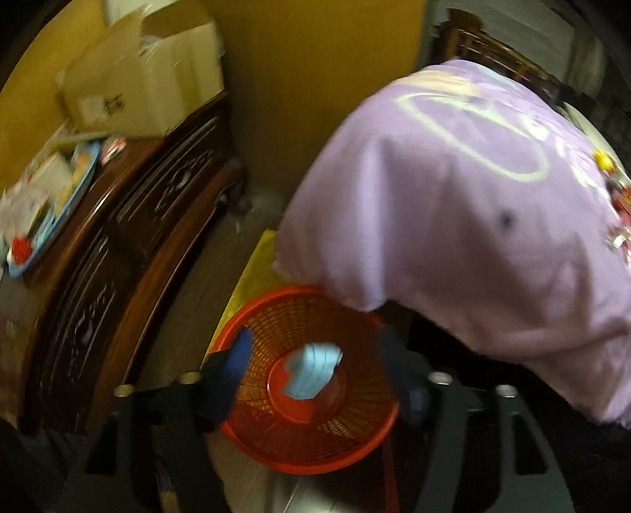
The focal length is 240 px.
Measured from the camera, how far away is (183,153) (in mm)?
394

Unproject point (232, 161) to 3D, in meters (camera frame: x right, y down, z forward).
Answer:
(-0.226, -0.285, 0.578)

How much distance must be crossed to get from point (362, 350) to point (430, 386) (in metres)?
0.262

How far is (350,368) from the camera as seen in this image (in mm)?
361

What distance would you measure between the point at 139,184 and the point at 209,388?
0.410 m

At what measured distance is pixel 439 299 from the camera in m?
0.208

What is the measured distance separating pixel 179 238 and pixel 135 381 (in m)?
0.450

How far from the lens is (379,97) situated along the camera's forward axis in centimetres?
18.5

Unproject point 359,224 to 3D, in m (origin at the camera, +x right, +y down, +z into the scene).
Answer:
(0.035, -0.036, 0.197)

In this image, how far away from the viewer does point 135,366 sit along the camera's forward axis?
0.520 meters

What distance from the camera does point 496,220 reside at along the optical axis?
0.443 ft

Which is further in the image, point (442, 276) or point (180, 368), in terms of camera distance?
point (180, 368)

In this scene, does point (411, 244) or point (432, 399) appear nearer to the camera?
point (432, 399)

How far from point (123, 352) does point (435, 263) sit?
1.811 feet

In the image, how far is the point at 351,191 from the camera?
189 millimetres

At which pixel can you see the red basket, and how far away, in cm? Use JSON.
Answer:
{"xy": [347, 446], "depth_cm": 23.1}

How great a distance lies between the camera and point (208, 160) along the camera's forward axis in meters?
0.478

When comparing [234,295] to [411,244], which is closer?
[411,244]
